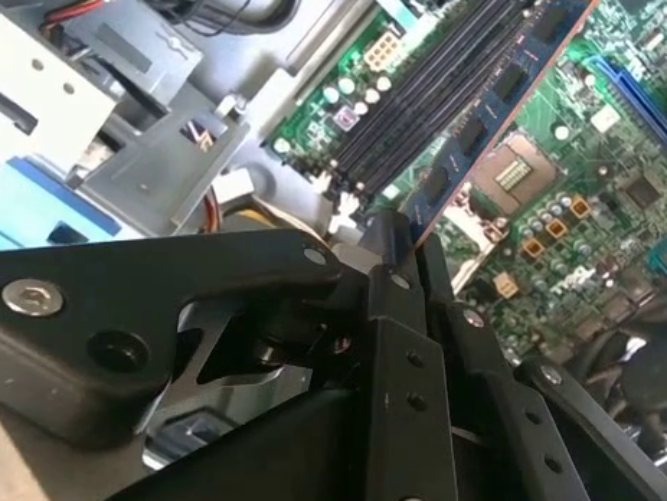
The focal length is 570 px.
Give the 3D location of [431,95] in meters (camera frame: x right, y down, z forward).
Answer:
(0.053, -0.084, 0.308)

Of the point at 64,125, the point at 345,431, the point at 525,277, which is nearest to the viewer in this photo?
the point at 345,431

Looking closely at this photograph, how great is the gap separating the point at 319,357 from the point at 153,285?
1.51 inches

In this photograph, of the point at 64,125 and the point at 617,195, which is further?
the point at 617,195

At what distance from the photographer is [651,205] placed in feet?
1.09

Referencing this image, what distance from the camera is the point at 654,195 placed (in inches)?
12.92

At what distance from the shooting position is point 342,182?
32.8cm

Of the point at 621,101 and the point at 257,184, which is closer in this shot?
the point at 621,101

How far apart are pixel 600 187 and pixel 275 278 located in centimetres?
29.0

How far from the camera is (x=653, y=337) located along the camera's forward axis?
0.29m

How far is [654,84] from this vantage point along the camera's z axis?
30.1cm

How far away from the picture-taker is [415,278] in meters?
0.13

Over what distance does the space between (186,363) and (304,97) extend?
0.830ft

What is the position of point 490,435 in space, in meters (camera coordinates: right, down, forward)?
(0.024, 0.028, 0.085)

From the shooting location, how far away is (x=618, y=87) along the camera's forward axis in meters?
0.30

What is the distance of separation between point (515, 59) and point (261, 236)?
8.5 centimetres

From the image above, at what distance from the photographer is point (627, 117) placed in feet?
1.02

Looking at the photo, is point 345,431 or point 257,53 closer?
point 345,431

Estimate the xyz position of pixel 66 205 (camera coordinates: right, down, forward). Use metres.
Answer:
(-0.085, -0.014, 0.189)

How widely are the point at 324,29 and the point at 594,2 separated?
0.21 metres

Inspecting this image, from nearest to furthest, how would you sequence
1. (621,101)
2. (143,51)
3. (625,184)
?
(143,51), (621,101), (625,184)

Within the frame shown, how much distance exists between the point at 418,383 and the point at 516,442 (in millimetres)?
16

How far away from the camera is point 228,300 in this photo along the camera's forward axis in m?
0.09
